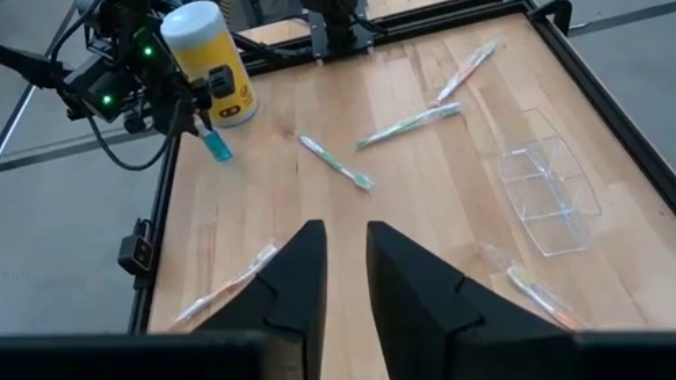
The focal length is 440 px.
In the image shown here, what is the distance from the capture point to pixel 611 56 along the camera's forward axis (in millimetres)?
1950

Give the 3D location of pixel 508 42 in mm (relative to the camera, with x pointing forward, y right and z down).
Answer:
(834, 319, -278)

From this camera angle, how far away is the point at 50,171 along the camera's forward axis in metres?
2.18

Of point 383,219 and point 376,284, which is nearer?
point 376,284

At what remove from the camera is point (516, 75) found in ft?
2.55

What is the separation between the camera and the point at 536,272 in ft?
1.86

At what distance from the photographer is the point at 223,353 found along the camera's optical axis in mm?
35

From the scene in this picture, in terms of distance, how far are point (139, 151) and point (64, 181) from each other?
0.41m

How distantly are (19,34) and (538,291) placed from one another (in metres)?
4.04

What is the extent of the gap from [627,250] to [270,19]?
229.0cm

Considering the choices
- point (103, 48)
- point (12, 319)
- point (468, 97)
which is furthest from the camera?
point (12, 319)

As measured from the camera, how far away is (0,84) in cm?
285.5

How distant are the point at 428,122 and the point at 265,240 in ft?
1.10

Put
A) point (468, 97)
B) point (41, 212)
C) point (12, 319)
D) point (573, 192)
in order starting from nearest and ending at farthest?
point (573, 192) < point (468, 97) < point (12, 319) < point (41, 212)

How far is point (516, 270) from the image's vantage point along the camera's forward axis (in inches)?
22.43

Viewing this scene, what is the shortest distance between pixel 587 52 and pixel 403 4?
55.69 inches

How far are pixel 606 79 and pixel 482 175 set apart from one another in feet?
5.16

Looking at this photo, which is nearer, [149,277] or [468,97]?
[149,277]

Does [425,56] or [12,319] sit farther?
[12,319]

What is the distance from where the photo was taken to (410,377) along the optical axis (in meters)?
0.08

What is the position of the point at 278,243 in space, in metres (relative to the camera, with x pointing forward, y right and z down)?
(0.662, -0.090, 0.080)

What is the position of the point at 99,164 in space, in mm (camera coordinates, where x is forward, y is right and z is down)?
(2128, -1199, -126)

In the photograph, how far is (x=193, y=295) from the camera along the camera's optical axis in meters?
0.64
